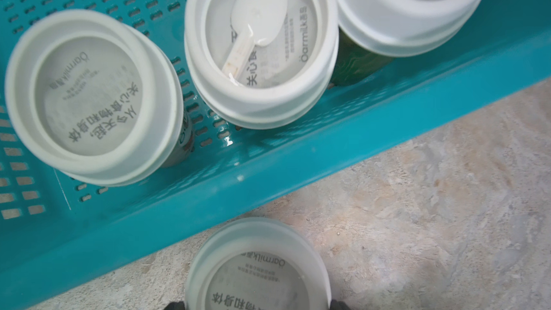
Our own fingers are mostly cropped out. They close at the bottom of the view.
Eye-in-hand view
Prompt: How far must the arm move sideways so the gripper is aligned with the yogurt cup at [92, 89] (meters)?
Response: For the yogurt cup at [92, 89]: 0.072 meters left.

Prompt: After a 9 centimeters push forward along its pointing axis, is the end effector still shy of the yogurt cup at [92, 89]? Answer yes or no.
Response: No.

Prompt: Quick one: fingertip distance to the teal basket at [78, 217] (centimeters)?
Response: 16.2 centimeters away.

